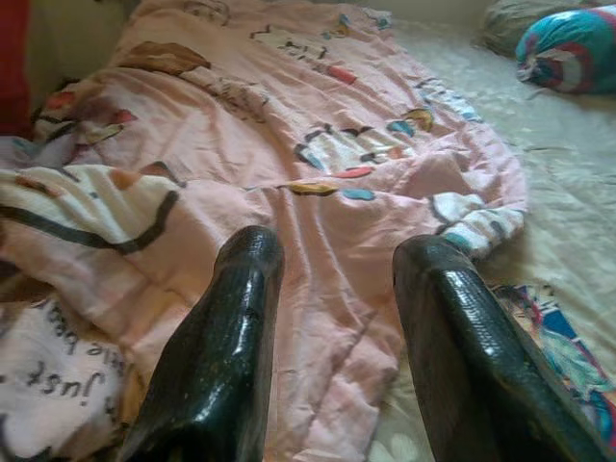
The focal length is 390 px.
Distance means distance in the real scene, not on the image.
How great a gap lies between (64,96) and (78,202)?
1.778 ft

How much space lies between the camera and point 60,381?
23.0 cm

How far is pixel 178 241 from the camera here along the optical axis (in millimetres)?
310

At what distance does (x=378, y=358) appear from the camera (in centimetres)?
32.4

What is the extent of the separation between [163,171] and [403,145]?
13.70 inches

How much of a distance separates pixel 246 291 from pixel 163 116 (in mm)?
555

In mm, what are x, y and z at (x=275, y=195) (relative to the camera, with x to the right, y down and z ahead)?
(-31, -33, 376)

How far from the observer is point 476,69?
3.451 feet

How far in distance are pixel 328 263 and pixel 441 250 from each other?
272 millimetres

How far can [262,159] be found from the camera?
0.518 metres

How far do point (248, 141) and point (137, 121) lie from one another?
6.09 inches

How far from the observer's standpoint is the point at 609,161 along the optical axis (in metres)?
0.747

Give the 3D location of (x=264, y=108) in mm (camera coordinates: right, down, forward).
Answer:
(-68, -189, 600)

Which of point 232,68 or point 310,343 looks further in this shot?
point 232,68

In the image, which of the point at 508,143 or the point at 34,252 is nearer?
the point at 34,252

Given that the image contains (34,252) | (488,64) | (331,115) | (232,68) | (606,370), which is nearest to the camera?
(34,252)

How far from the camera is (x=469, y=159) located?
0.572 metres

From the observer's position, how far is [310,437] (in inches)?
10.41

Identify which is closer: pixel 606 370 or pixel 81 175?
pixel 81 175

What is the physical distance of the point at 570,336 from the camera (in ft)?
1.259

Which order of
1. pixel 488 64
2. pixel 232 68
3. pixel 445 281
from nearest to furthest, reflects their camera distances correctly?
pixel 445 281 < pixel 232 68 < pixel 488 64

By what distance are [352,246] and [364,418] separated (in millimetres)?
150

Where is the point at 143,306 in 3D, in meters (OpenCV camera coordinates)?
(-0.123, 0.058, 0.289)
